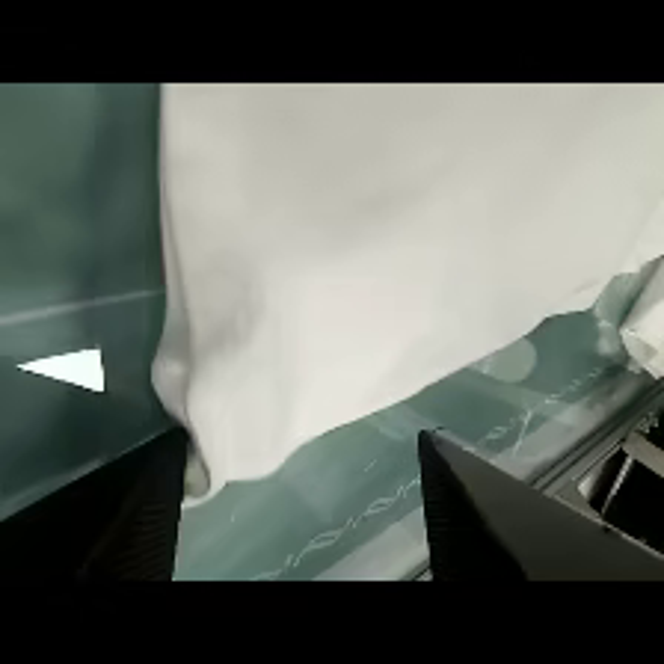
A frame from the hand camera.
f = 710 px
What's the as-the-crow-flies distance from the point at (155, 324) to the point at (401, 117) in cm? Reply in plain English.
Close to 7.7 cm.
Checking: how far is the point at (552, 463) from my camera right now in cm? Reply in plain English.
The camera is 43.5 cm from the point at (552, 463).
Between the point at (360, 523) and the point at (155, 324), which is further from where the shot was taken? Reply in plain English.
I'd go with the point at (360, 523).
